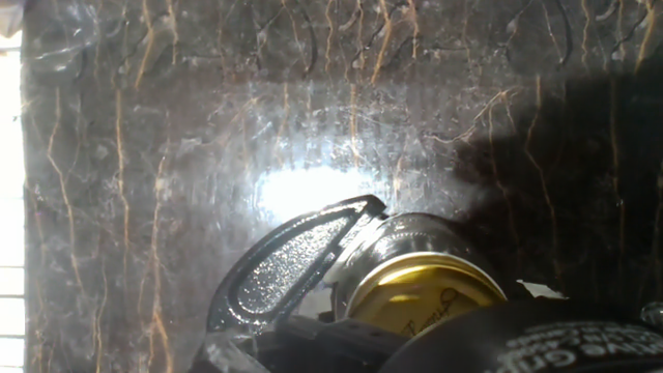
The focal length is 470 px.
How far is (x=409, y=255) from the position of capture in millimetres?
191

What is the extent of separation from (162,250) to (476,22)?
0.234 meters

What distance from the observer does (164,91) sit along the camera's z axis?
29.2 cm

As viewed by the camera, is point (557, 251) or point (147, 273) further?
point (147, 273)

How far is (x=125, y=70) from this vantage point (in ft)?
0.966

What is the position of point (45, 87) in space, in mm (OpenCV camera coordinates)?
(-187, -65, 299)

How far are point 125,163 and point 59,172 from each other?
44 mm

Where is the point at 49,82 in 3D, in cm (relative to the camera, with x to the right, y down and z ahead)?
(-18.4, -6.8, 29.9)

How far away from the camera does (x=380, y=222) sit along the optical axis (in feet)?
0.844

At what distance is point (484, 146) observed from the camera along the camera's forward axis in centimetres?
27.4

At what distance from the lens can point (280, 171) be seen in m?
0.285

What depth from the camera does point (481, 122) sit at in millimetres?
274

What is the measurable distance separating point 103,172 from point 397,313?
0.213 m

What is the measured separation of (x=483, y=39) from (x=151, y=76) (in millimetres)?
202

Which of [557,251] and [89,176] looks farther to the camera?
[89,176]

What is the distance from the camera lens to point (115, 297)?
29.6 centimetres

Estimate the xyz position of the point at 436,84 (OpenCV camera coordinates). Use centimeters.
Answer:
(5.8, -6.2, 27.6)

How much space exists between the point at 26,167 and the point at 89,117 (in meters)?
0.053

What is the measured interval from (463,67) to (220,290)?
19.4 centimetres

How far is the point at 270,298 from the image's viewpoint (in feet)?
0.896
